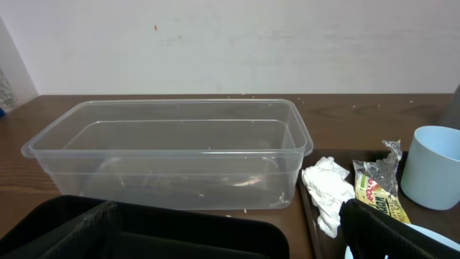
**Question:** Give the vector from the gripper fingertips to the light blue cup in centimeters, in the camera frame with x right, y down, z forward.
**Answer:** (23.0, 2.5, 17.1)

